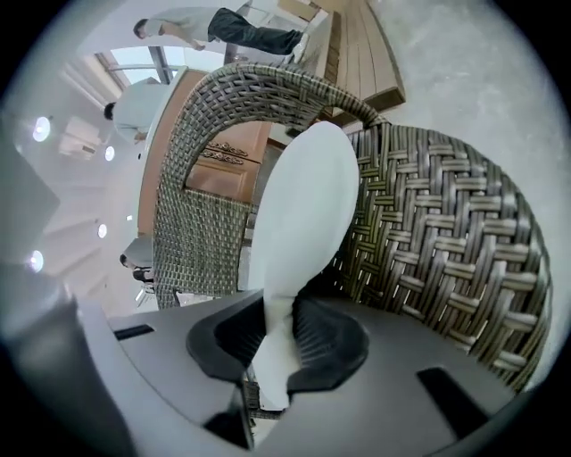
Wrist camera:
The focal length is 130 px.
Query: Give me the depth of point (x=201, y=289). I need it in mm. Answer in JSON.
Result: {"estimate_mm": 304}
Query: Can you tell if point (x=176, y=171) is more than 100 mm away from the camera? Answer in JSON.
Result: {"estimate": true}
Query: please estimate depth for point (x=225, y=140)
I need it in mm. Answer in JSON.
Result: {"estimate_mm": 367}
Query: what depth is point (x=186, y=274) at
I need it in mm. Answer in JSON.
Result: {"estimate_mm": 298}
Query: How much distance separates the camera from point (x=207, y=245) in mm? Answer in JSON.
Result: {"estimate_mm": 314}
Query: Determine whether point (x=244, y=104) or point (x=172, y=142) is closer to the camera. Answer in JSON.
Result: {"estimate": "point (x=244, y=104)"}
